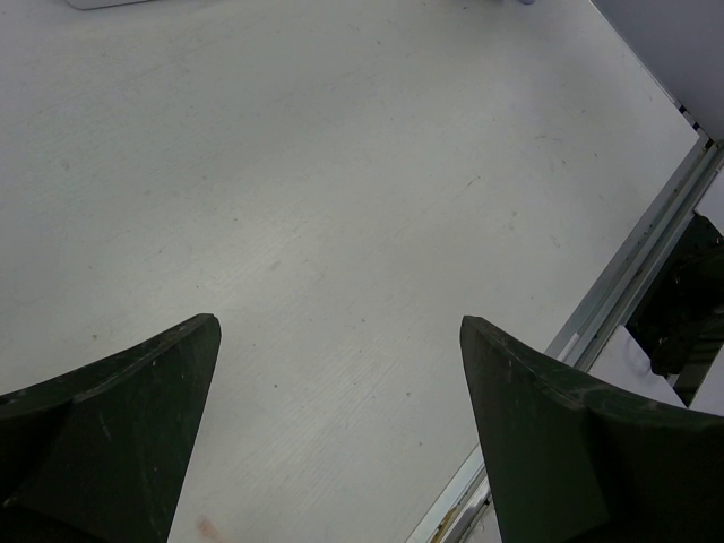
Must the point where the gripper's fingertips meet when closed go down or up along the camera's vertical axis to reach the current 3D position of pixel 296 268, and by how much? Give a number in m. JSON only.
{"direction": "up", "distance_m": 0.022}

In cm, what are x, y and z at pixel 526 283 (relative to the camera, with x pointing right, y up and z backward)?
(15.9, -0.7, -40.7)

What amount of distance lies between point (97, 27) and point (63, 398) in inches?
13.91

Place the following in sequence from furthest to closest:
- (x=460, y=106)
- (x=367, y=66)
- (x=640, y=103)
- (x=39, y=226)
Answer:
1. (x=640, y=103)
2. (x=460, y=106)
3. (x=367, y=66)
4. (x=39, y=226)

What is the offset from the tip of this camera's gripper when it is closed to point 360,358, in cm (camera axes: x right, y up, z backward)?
(1.0, -4.5, -18.5)

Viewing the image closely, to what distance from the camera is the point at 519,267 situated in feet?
1.343

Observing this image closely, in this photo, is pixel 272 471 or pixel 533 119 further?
pixel 533 119

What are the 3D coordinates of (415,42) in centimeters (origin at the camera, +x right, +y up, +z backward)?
(6.1, 23.0, -43.5)

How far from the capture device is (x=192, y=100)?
0.340 metres

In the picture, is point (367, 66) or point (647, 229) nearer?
point (367, 66)

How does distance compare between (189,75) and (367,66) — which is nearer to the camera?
(189,75)

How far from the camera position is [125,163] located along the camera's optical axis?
0.310 meters

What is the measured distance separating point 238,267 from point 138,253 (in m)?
0.066

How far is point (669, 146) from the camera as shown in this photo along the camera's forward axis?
0.537 metres

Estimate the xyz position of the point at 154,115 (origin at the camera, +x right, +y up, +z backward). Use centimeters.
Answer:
(-14.7, 11.8, -32.6)

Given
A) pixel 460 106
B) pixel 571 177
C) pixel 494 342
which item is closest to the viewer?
pixel 494 342

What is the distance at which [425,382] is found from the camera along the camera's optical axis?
0.348 m

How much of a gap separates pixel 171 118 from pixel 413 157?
7.96 inches

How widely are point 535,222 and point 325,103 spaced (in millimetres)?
228

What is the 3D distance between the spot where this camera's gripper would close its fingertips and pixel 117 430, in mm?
76

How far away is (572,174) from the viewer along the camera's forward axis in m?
0.466

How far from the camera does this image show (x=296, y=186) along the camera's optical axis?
35.2cm

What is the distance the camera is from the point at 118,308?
11.25 inches

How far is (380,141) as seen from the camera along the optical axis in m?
0.391

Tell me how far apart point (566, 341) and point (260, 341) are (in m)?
0.278

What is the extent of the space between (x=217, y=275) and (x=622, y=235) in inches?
16.36

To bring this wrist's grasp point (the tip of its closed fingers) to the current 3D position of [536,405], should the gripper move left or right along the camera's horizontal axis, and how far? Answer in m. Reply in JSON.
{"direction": "right", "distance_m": 0.042}
